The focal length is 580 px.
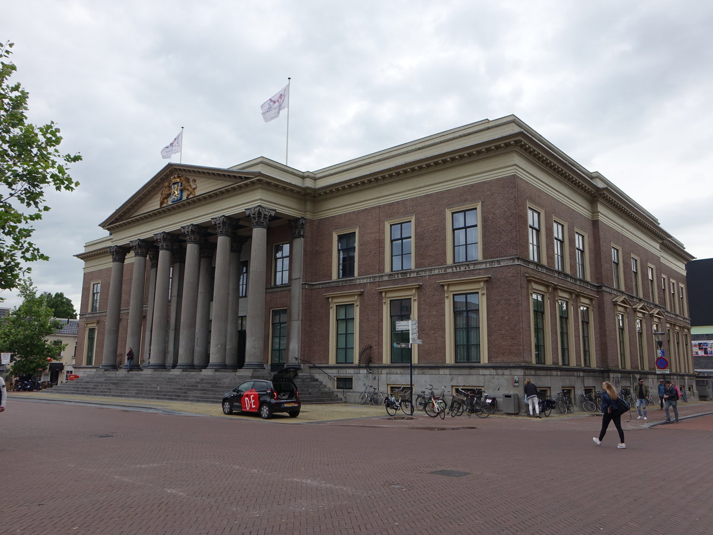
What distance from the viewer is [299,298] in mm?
36781

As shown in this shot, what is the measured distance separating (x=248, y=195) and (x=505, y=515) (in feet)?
101

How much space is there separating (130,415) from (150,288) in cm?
2365

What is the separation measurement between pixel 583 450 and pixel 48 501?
11.8m

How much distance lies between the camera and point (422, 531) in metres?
6.70

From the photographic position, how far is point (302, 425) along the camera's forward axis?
68.7ft

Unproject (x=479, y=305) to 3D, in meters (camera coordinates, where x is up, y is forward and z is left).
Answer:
(-1.93, 29.67, -6.32)

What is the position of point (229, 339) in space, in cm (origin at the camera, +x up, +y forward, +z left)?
(-494, 3962, 873)

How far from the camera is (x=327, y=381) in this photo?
35.4 metres

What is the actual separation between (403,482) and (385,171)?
85.6 feet

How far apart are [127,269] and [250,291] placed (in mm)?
23195

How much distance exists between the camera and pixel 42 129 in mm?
16719

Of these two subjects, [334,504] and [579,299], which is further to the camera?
[579,299]

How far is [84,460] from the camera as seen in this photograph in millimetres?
11703

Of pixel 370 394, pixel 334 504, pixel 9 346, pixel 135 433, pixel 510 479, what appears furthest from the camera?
pixel 9 346

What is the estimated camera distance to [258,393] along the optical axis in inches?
938

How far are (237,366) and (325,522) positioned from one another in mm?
35777

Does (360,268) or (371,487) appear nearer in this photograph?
(371,487)

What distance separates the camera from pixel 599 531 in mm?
6844

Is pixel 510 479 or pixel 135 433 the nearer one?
pixel 510 479

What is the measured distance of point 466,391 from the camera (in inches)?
1117

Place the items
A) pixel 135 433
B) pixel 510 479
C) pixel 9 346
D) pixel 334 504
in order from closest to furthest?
pixel 334 504
pixel 510 479
pixel 135 433
pixel 9 346

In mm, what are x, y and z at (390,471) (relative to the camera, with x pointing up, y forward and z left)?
(-3811, 10836, -640)
